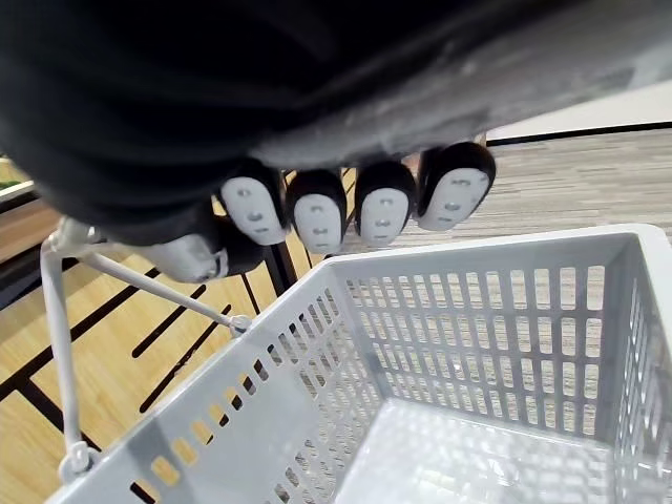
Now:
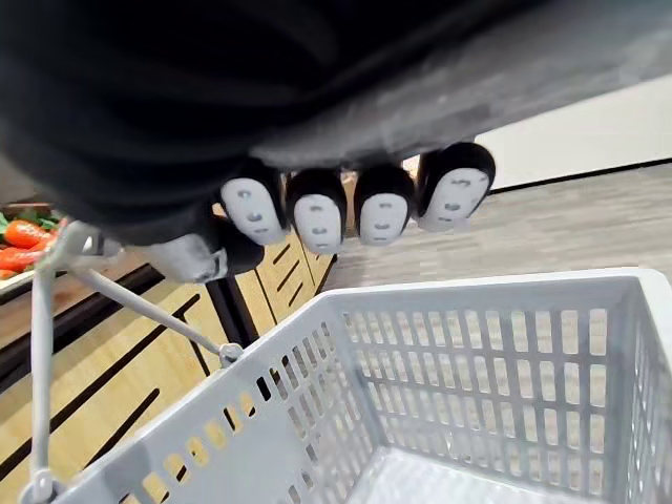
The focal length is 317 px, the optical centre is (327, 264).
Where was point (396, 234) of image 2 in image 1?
on the gripper
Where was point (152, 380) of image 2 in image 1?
hidden
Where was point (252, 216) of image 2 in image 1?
on the gripper
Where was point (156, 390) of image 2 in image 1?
[201, 291]
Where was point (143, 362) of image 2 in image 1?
hidden
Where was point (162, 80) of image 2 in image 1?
on the gripper
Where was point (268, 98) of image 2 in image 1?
on the gripper
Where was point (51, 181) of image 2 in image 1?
on the gripper
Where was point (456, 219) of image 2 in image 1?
on the gripper
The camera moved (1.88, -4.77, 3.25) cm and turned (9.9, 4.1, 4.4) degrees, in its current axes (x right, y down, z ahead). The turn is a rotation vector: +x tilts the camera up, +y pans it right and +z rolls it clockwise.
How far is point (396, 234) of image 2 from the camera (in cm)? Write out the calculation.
Same point in image 1: it moves with the camera, so can't triangulate
Estimated depth ≈ 8.9 cm
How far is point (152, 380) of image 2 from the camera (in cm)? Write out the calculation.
Same point in image 1: hidden, so can't triangulate
Estimated depth ≈ 61.8 cm
